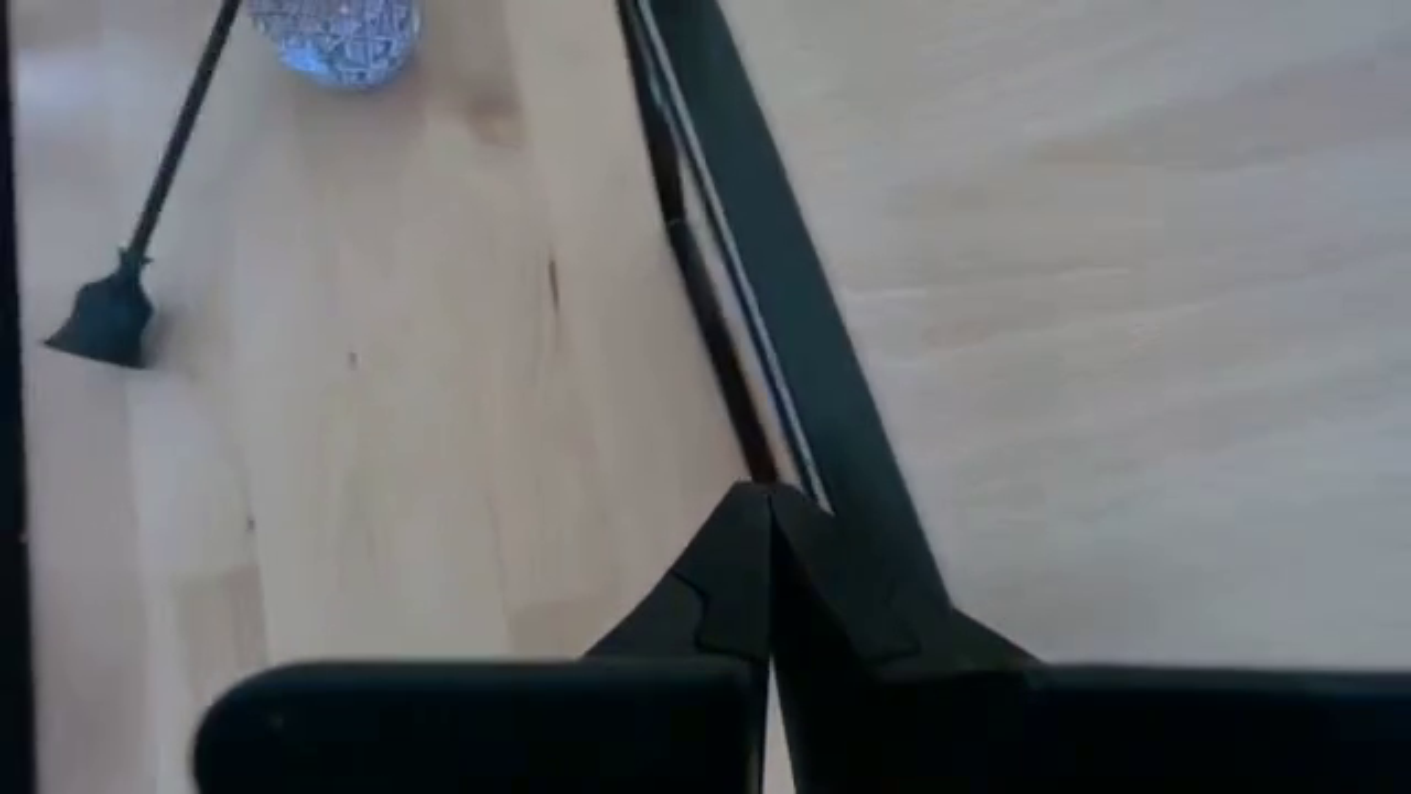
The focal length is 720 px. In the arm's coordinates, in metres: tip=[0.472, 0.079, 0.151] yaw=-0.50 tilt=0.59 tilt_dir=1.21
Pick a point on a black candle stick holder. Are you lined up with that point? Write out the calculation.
Black candle stick holder: pixel (100, 334)
Spot straight below the gripper: (772, 539)
Gap right in the picture ≈ -0.258 m
Gap up in the picture ≈ 0.077 m
Picture right, in the arm's axes = (cos(yaw), sin(yaw)) = (cos(-0.50), sin(-0.50)) = (0.878, -0.479)
Picture up, in the arm's axes = (-sin(yaw), cos(yaw)) = (0.479, 0.878)
Move = gap right * picture right + gap up * picture up = -0.258 * (0.878, -0.479) + 0.077 * (0.479, 0.878) = (-0.190, 0.191) m
New position = tip + move = (0.472, 0.079) + (-0.190, 0.191) = (0.282, 0.270) m
Distance to move = sqrt((-0.190)^2 + 0.191^2) = 0.269 m
Lined up (within 0.02 m)? 0.269 >= 0.02, so no
